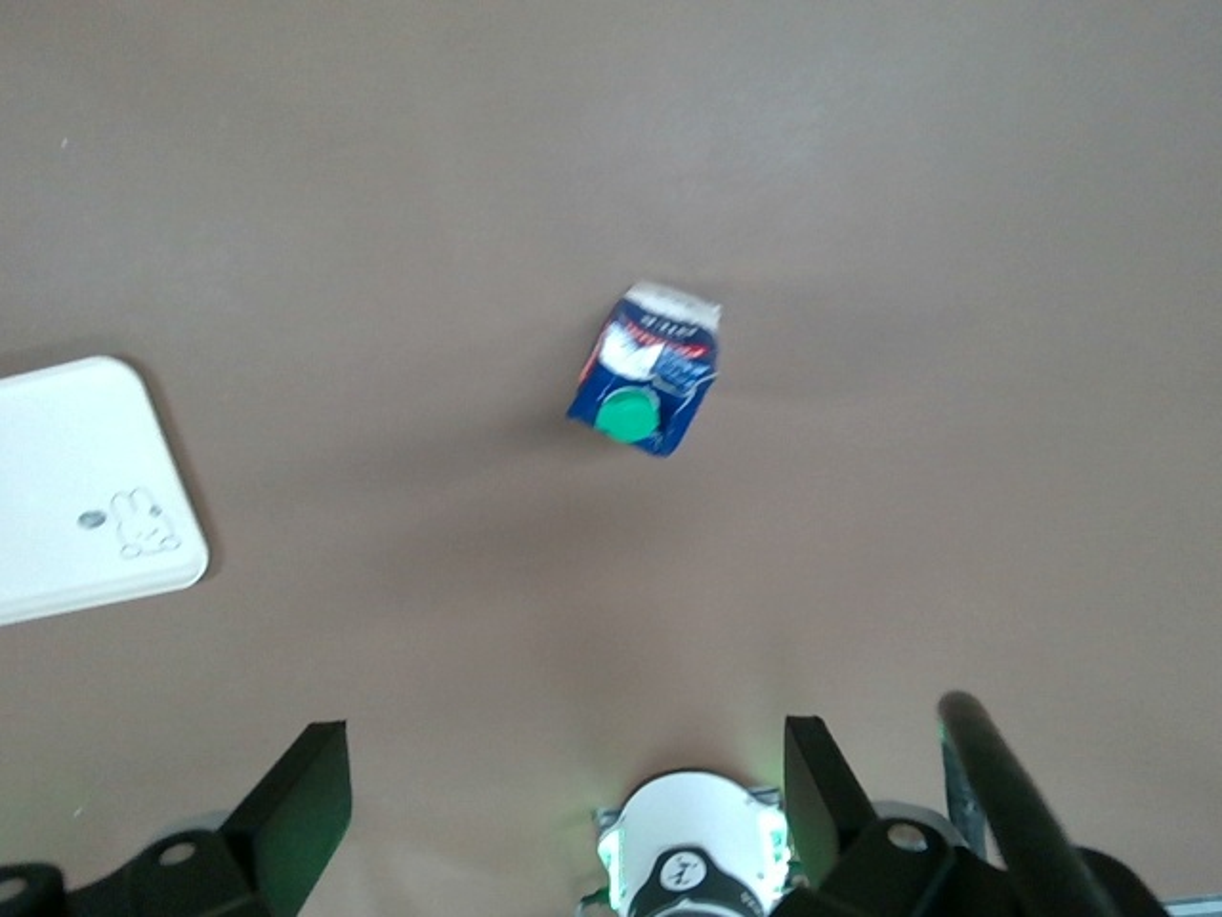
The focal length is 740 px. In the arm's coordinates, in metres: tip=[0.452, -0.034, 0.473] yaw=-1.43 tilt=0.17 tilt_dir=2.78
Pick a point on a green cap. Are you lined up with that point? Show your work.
Green cap: at (631, 415)
Spot straight below the gripper: (632, 435)
Error right in the image: about 0.000 m
Error up in the image: about 0.012 m
Image right, in the arm's axes = (cos(yaw), sin(yaw)) = (cos(-1.43), sin(-1.43)) = (0.140, -0.990)
Image up, in the arm's axes = (-sin(yaw), cos(yaw)) = (0.990, 0.140)
Move = error right * image right + error up * image up = 0.000 * (0.140, -0.990) + 0.012 * (0.990, 0.140) = (0.012, 0.002) m
Goal = tip + move = (0.452, -0.034) + (0.012, 0.002) = (0.464, -0.032) m
Length of the move = sqrt(0.012^2 + 0.002^2) = 0.012 m
Lined up (within 0.02 m)? 0.012 < 0.02, so yes
